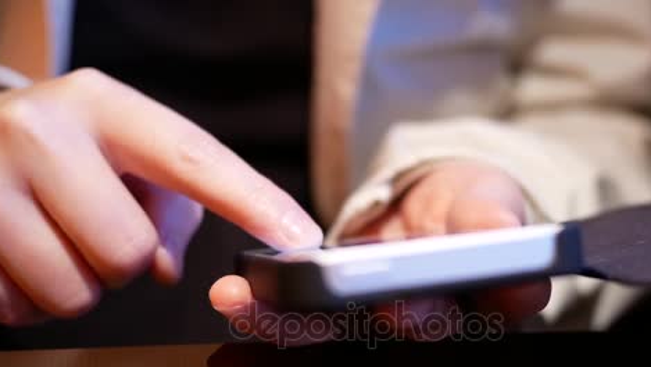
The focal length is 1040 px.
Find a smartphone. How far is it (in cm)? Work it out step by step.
Pixel: (410, 266)
Edge pixels: (240, 274), (579, 249)
Size in pixels = sqrt((579 - 240)^2 + (274 - 249)^2) = 340 px
Real size: about 12.5 cm
Depth = focal length * real size / size in pixels = 1040 * 12.5 / 340 = 38.2 cm
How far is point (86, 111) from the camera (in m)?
0.525
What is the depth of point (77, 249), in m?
0.528
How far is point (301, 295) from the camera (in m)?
0.380
